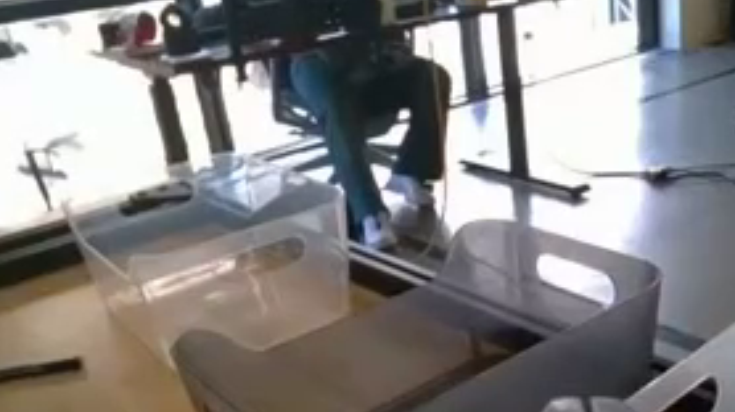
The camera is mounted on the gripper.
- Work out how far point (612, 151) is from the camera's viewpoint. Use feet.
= 12.3
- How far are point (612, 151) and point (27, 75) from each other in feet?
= 7.7
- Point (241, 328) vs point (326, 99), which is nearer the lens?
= point (241, 328)
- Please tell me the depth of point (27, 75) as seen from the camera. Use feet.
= 11.4
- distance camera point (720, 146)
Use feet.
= 11.9
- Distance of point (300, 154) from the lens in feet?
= 12.4
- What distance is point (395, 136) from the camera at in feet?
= 11.2
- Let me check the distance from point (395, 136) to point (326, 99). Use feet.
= 1.2
